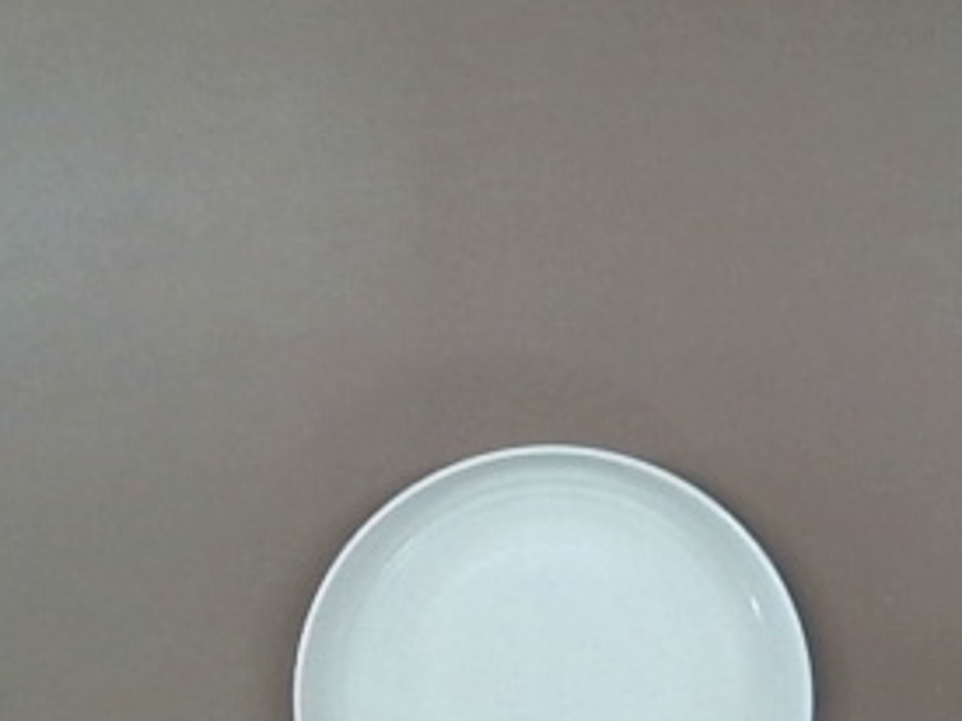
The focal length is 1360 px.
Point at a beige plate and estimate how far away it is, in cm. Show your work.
Location: (554, 698)
Edge pixels: (295, 701), (813, 701)
Span in the image = 813 − 295 = 518 px
True span ≈ 19.8 cm
Distance from the camera = focal length × true span ÷ span in the image = 1360 × 19.8 ÷ 518 = 52.0 cm
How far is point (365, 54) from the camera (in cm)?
52.3
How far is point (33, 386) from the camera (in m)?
0.54
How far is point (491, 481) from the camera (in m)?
0.52
